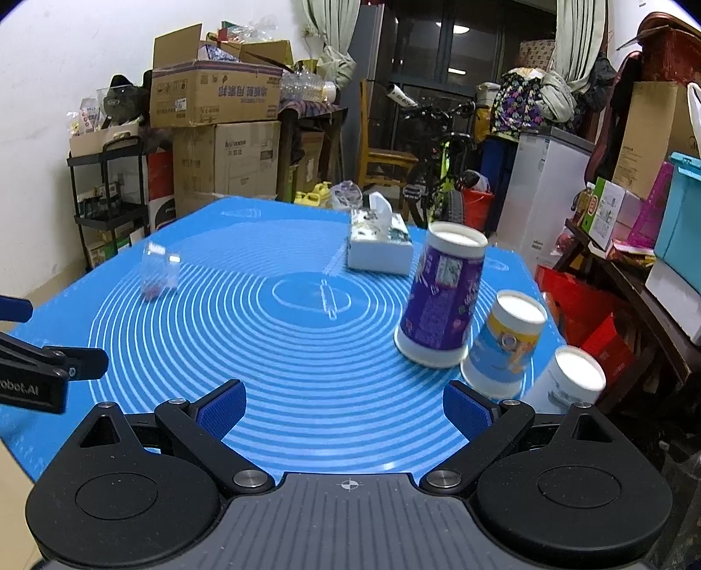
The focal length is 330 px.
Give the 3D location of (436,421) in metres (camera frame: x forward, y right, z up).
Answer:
(0.257, 0.072, -0.094)

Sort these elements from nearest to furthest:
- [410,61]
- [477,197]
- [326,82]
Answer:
1. [326,82]
2. [477,197]
3. [410,61]

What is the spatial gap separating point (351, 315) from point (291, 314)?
68mm

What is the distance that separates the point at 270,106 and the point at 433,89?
7.195ft

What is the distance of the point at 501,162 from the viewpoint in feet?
6.165

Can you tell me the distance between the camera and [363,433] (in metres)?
0.241

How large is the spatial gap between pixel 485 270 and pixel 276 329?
37.2cm

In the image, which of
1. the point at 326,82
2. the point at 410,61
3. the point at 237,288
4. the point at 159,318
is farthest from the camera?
the point at 410,61

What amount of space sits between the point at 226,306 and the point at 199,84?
2.847ft

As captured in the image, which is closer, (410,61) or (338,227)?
(338,227)

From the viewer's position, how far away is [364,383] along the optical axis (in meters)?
0.286

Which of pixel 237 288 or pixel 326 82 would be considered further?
pixel 326 82

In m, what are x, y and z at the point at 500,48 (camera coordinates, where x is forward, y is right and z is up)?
(2.059, 1.377, 2.395)

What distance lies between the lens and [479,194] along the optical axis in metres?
1.977

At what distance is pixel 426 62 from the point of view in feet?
7.988

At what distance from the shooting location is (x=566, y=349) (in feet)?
0.746

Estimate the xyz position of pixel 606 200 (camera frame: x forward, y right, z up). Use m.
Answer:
(0.783, 0.833, 0.351)

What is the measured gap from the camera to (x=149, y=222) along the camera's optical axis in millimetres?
1098

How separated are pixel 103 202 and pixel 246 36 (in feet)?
3.942

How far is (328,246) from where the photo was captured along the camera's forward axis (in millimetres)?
528

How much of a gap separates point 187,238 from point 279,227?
169mm

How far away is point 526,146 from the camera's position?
1445mm

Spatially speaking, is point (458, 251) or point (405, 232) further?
point (405, 232)
